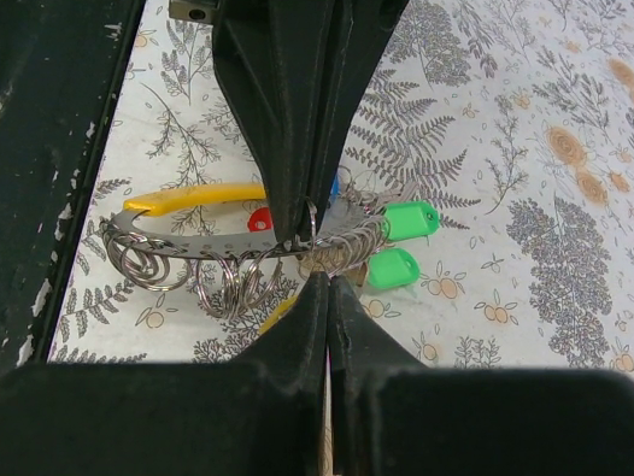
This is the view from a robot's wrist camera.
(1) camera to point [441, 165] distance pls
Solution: Around 0.319 m.
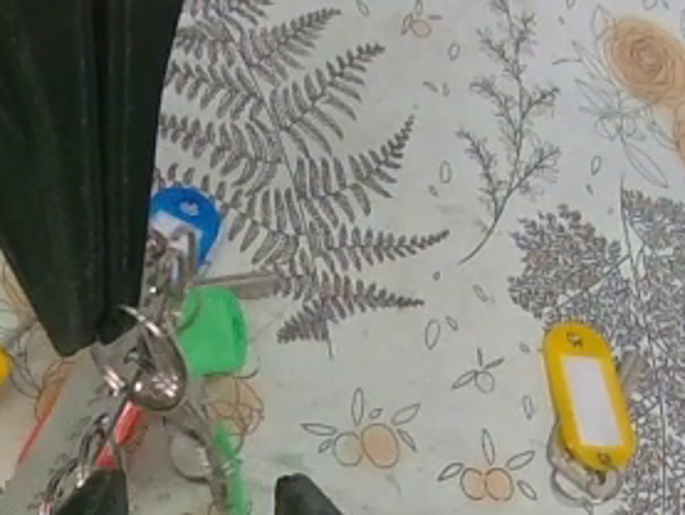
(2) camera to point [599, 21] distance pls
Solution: Around 0.387 m.
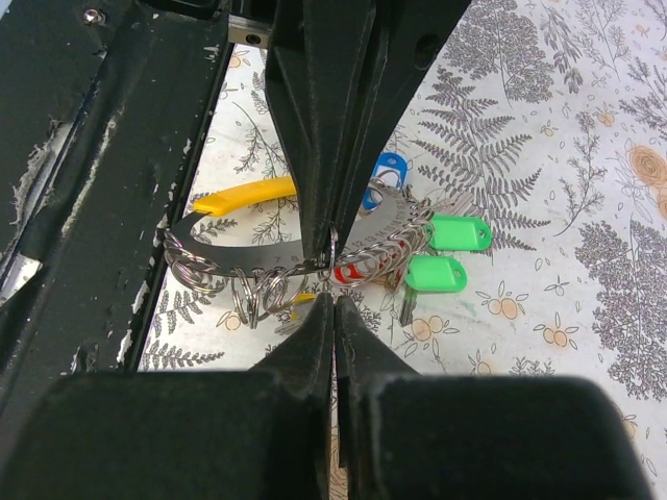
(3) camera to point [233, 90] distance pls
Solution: Around 0.258 m.
